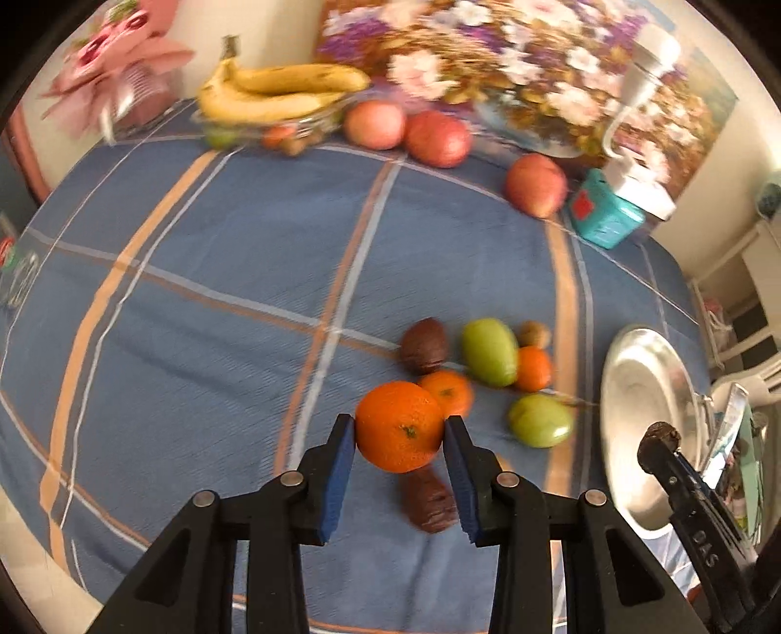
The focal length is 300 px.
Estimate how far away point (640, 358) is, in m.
0.27
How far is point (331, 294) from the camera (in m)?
0.22
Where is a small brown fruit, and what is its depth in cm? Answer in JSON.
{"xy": [424, 350], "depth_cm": 19.6}
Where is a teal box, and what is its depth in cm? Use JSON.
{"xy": [603, 219], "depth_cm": 29.2}
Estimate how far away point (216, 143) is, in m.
0.26
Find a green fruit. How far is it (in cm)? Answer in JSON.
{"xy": [489, 346], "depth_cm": 20.1}
